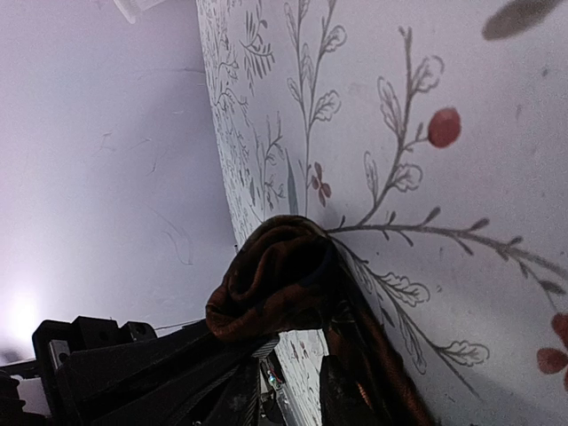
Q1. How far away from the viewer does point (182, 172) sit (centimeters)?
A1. about 55.4 cm

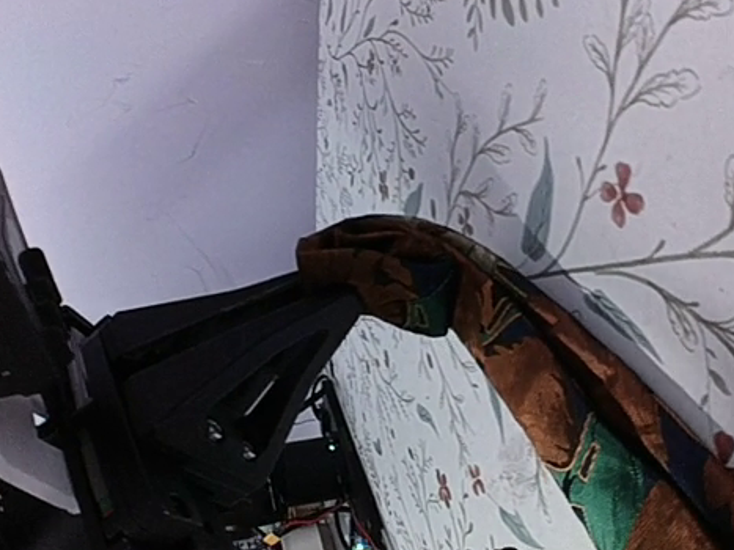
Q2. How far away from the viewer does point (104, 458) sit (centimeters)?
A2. about 13.1 cm

